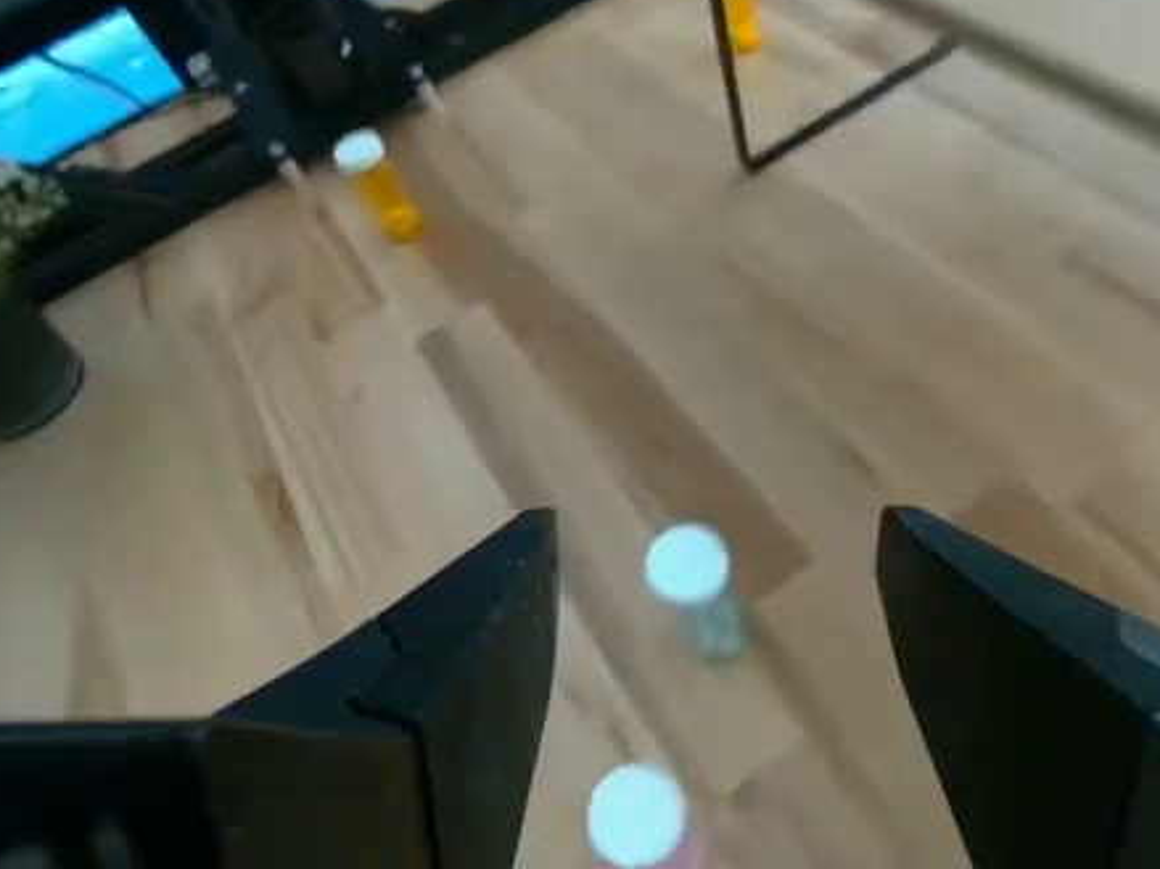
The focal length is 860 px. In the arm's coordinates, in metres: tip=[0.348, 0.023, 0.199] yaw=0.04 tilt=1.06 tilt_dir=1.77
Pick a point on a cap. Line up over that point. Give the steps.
Cap: pixel (638, 812)
Going straight down, the gripper lands at: (864, 858)
Gap right in the picture ≈ -0.056 m
Gap up in the picture ≈ 0.002 m
Picture right, in the arm's axes = (cos(yaw), sin(yaw)) = (cos(0.04), sin(0.04)) = (0.999, 0.040)
Picture up, in the arm's axes = (-sin(yaw), cos(yaw)) = (-0.040, 0.999)
Move = gap right × picture right + gap up × picture up = -0.056 × (0.999, 0.040) + 0.002 × (-0.040, 0.999) = (-0.056, 0.000) m
Goal = tip + move = (0.348, 0.023) + (-0.056, 0.000) = (0.292, 0.023) m
Length of the move = √((-0.056)² + 0.000²) = 0.056 m
Lined up before moving (within 0.02 m)? 0.056 ≥ 0.02, so no
